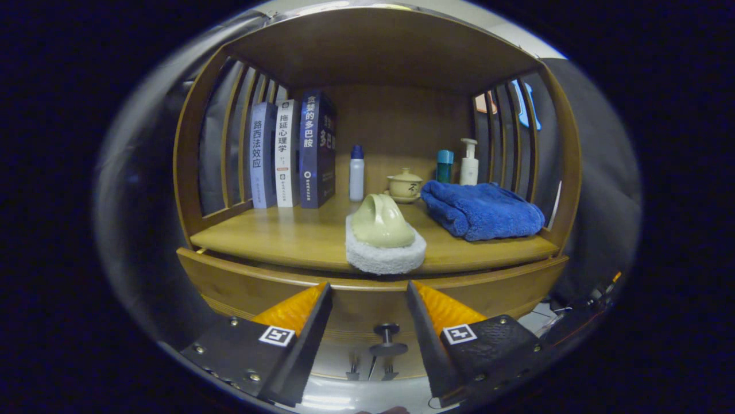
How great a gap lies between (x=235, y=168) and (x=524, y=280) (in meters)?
0.479

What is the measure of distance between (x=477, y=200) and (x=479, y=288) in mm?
139

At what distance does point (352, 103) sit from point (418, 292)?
1.690 ft

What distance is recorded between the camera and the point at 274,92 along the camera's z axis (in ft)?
1.028

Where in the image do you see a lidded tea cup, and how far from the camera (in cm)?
[405,185], 38.2 cm

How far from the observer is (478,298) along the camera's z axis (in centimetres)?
14.8

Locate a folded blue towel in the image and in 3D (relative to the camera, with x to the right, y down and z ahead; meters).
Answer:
(482, 210), at (0.138, -0.007, 0.205)

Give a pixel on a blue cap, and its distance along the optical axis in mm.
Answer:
(358, 152), 381 mm

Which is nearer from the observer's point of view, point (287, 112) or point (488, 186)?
point (287, 112)

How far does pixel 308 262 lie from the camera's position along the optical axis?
0.163 meters

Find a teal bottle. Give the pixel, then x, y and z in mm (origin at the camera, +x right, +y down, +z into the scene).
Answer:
(444, 165), at (165, -127, 392)

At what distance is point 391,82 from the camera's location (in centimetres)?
38.9

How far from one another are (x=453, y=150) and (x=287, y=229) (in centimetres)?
46.8

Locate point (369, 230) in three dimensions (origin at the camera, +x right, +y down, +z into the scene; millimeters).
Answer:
(-2, 16, 165)

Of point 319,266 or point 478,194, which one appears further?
point 478,194

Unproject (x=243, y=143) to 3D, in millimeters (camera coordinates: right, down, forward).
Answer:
(-240, -153, 267)

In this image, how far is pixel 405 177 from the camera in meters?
0.384

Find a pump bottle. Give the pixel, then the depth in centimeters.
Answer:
(469, 163), 39.1 centimeters

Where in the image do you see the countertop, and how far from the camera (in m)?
(287, 236), 0.213 m

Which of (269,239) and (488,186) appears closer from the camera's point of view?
(269,239)

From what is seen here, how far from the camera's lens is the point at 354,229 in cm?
18.1

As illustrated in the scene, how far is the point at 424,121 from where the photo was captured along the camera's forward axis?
1.437 feet

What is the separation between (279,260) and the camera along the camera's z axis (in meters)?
0.163
